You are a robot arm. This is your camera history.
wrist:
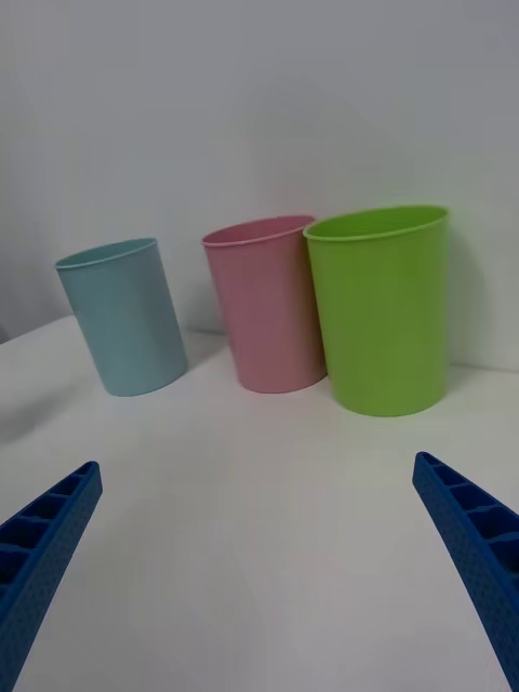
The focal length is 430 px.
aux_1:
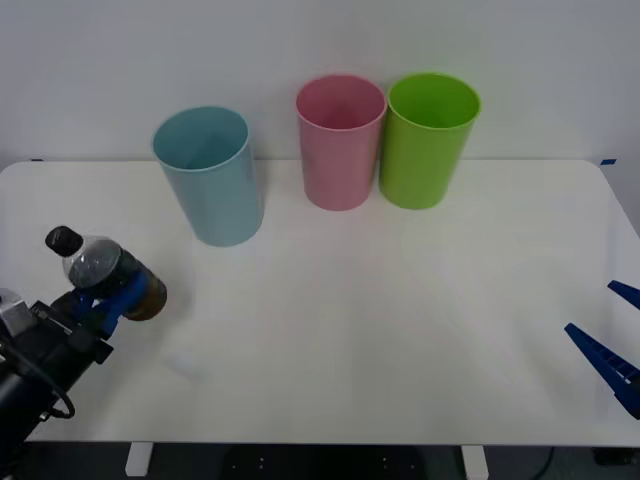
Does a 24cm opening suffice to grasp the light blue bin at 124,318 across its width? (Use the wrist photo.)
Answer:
yes
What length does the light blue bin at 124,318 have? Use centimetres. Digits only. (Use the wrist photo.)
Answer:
26.4
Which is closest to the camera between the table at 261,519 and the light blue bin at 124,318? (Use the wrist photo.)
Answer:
table
